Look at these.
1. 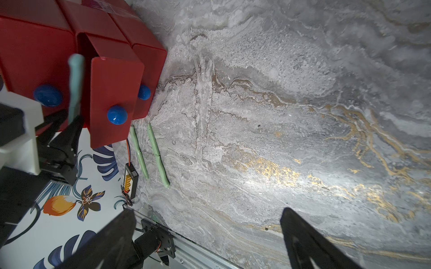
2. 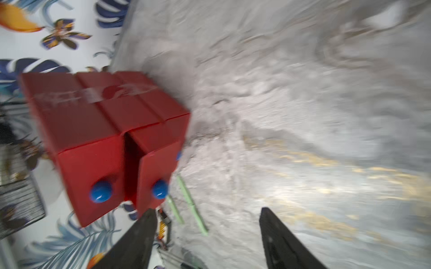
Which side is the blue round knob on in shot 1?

left

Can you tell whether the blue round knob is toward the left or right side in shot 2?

left

